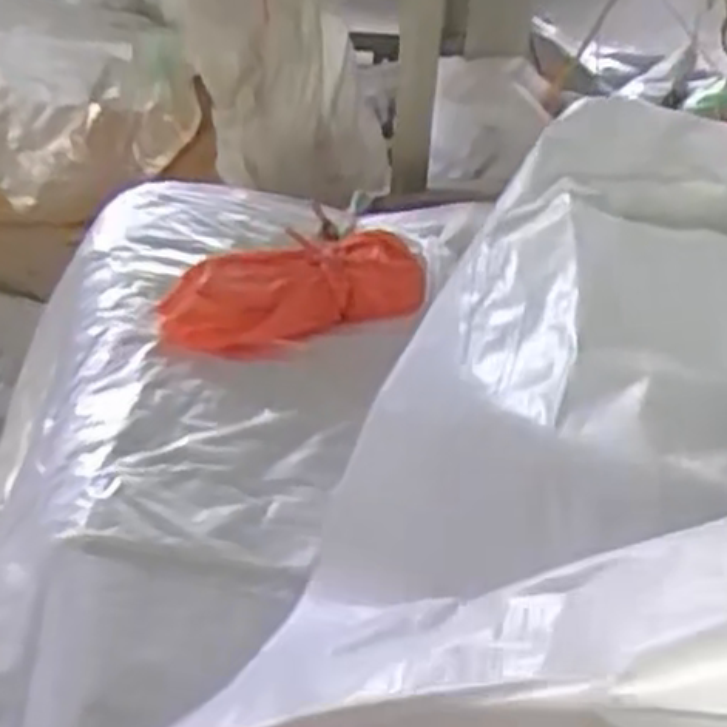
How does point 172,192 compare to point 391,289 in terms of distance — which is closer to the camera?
point 391,289

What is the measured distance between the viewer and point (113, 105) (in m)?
1.84

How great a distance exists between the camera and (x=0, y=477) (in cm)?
122.1

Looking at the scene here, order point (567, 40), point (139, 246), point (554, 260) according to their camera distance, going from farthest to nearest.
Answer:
point (567, 40), point (139, 246), point (554, 260)

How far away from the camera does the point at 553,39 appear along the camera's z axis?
2.54 metres

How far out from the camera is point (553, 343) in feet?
1.80

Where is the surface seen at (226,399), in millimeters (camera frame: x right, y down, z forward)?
(-114, 30, 926)

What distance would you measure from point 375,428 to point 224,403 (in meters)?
0.28

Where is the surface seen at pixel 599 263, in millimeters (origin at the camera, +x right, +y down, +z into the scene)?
(123, -52, 591)

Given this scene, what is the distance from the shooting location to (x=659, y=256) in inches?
22.87

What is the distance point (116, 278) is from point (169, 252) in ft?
0.21

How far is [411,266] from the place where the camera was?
40.73 inches

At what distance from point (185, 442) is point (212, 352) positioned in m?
0.14

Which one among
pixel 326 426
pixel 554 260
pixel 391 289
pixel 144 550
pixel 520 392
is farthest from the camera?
pixel 391 289

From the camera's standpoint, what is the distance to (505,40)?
2541 millimetres

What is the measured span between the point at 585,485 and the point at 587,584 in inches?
2.62

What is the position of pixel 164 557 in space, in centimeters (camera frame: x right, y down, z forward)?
(-13.9, 13.5, 76.8)

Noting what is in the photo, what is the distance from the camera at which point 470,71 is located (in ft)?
6.61

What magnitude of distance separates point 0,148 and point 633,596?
5.363 feet

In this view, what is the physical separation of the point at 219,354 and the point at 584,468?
563 millimetres

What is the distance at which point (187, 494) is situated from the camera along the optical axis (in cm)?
83.4

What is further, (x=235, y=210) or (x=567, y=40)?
(x=567, y=40)

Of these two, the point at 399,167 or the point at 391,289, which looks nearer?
the point at 391,289
